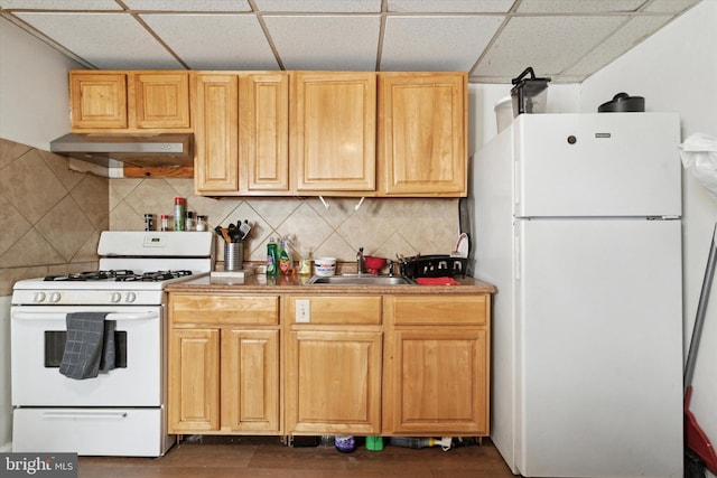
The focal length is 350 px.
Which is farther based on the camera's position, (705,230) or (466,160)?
(466,160)

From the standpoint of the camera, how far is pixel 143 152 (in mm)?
2039

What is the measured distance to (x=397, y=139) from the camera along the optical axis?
2.14 m

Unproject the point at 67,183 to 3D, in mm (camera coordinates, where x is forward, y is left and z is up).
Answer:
(2158, 1779, 343)

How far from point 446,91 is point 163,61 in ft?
5.70

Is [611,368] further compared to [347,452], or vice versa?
[347,452]

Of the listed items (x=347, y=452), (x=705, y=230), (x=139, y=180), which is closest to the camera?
(x=705, y=230)

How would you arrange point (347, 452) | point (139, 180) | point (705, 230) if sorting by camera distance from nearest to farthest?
point (705, 230)
point (347, 452)
point (139, 180)

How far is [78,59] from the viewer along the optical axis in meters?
2.15

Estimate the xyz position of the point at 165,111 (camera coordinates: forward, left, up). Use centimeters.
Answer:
(215, 118, 78)

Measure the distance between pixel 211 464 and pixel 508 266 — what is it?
1.80 metres

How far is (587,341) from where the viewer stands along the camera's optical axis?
157 centimetres

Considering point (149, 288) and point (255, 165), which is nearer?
point (149, 288)

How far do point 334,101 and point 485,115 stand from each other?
1095 mm

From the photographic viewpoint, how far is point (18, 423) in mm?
1762

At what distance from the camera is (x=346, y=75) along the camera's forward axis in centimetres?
211

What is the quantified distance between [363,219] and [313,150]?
0.62 metres

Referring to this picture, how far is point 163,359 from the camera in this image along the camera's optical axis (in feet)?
5.98

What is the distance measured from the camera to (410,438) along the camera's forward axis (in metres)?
1.93

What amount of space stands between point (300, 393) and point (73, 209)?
180 centimetres

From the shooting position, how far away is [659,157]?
5.08ft

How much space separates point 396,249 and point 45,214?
83.2 inches

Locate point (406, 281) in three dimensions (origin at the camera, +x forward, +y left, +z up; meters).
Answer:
(2.24, -0.30, -0.27)
